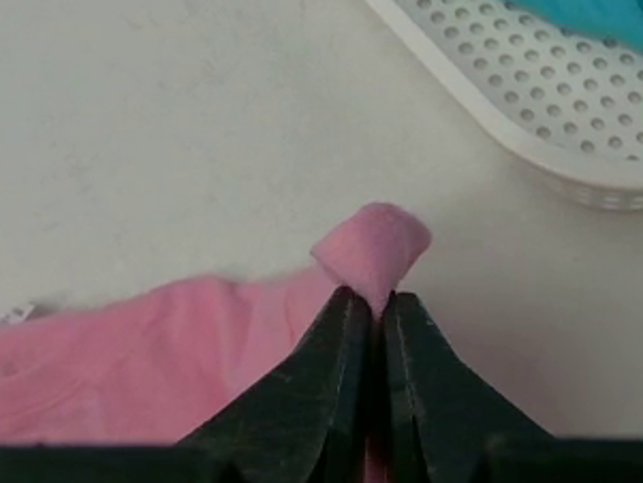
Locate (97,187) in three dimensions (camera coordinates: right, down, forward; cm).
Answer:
(-11.2, -2.8, 43.0)

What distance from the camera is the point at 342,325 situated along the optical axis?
0.12 meters

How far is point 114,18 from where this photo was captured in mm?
468

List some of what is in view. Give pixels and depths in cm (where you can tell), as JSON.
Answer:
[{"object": "small pink tuck", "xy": [379, 248]}, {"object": "basket", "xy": [618, 120], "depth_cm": 36.5}]

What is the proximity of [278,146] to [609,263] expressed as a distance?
0.17 m

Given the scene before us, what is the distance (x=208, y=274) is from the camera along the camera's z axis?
1.300ft

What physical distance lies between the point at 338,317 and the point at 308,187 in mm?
275

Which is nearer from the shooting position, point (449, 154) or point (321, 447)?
point (321, 447)

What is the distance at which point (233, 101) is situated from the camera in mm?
428

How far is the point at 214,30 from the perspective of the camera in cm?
44.7

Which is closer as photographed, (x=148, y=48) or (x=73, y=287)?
(x=73, y=287)

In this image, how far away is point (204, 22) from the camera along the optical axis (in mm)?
452

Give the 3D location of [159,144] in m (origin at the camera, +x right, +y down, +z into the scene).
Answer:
(-0.082, -0.050, 0.431)

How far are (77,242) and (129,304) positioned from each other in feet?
0.19

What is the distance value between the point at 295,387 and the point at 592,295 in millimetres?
274

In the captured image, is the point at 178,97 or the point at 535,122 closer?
the point at 535,122

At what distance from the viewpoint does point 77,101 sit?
453mm

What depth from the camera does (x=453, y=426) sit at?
85 mm
